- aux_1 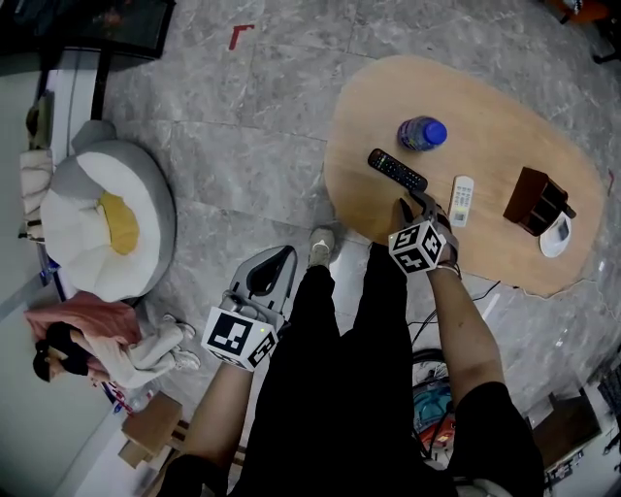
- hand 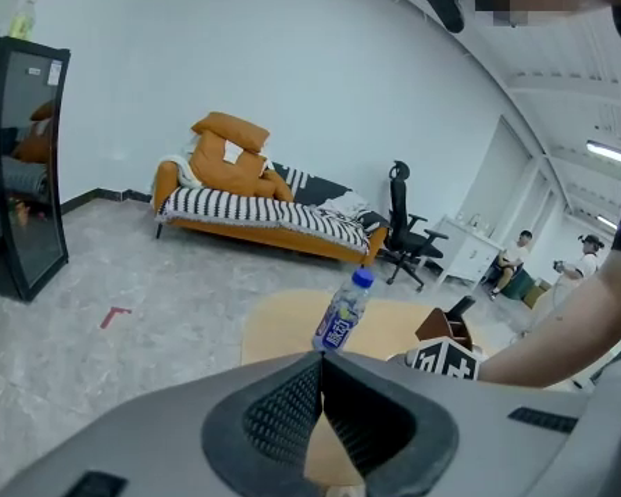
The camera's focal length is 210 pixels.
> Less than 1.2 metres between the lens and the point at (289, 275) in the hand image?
no
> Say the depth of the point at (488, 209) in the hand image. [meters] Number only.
2.75
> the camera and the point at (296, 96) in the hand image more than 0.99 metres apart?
yes
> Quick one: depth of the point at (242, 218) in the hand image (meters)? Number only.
1.32
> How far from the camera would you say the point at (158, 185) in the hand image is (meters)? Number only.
1.12
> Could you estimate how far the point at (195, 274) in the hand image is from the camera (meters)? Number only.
1.17
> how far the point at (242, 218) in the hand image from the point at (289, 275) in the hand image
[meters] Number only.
0.52
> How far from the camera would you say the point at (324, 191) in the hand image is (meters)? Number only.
1.95
